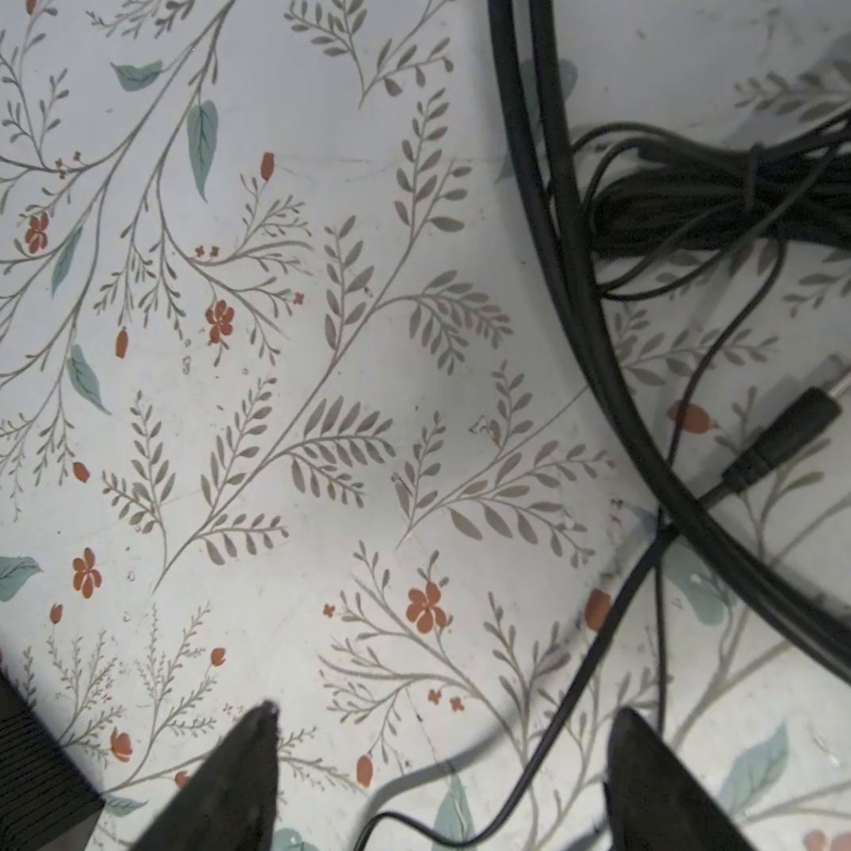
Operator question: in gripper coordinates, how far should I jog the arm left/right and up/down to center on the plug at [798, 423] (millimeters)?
80 mm right, then 36 mm up.
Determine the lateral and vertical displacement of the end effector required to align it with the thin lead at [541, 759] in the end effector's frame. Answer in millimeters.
27 mm right, then 47 mm down.
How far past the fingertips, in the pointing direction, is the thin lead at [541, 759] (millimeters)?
About 27 mm.
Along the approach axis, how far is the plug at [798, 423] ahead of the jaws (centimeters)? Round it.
About 4 cm.
